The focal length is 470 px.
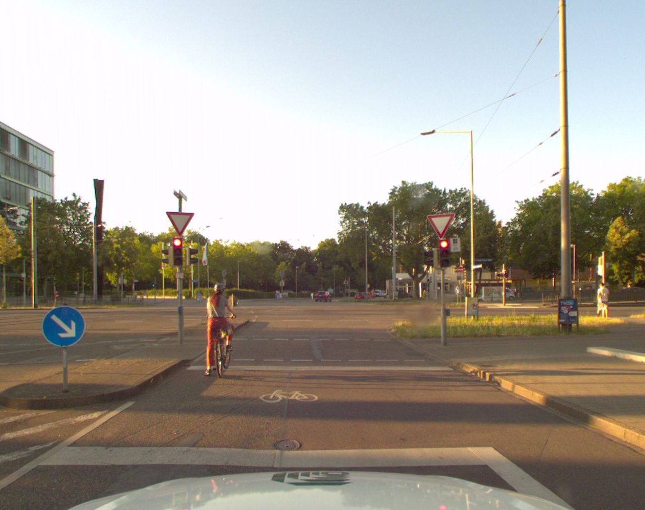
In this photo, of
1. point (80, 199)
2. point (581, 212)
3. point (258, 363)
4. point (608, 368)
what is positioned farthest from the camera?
point (80, 199)

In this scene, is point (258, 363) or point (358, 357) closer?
point (258, 363)

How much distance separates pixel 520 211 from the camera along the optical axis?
74.3 m

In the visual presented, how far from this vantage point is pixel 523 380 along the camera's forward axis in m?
7.83

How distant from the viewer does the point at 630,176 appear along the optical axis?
69747mm

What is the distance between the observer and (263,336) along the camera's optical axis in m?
16.5

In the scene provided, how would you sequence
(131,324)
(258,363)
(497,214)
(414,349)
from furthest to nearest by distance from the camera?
(497,214)
(131,324)
(414,349)
(258,363)

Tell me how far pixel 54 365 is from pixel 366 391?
740 cm

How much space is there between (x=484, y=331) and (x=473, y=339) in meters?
1.74

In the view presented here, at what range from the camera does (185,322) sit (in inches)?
925

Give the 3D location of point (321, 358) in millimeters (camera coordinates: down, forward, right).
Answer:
(2515, 11490, -61)

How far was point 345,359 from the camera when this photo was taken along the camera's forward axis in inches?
452

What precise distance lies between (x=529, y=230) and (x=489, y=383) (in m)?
67.1

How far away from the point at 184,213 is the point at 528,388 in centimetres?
1058

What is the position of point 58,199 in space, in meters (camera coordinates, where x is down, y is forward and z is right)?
(-8.19, 71.80, -40.50)

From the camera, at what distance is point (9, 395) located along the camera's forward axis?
21.5 feet

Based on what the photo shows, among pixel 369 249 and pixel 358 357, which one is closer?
pixel 358 357

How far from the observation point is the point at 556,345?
43.0 feet

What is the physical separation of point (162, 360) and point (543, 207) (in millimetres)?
69196

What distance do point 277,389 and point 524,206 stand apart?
7398 cm

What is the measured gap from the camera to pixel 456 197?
69.8 meters

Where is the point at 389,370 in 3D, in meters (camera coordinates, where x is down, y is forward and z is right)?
(2.32, 9.52, 1.33)
